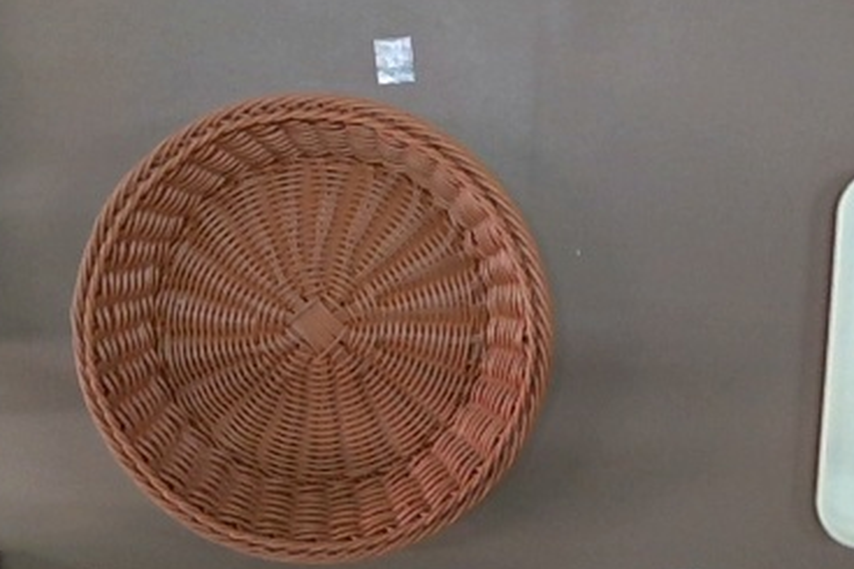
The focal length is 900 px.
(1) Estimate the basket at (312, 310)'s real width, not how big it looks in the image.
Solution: About 11.5 inches.
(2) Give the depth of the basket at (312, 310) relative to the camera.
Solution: About 23.5 inches.
